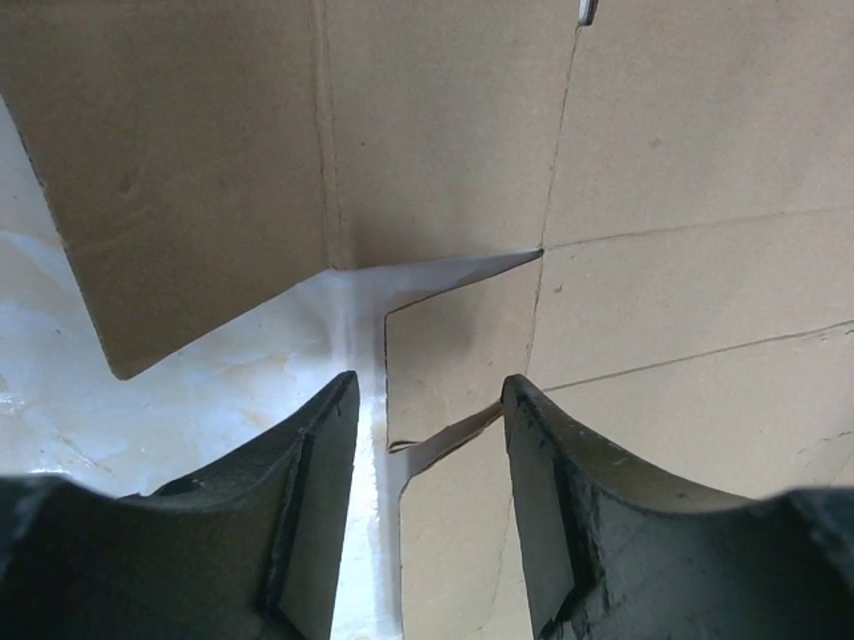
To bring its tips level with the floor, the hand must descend 1.9 cm.
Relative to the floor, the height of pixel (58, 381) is 0.0 cm.
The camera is 12.5 cm above the floor.
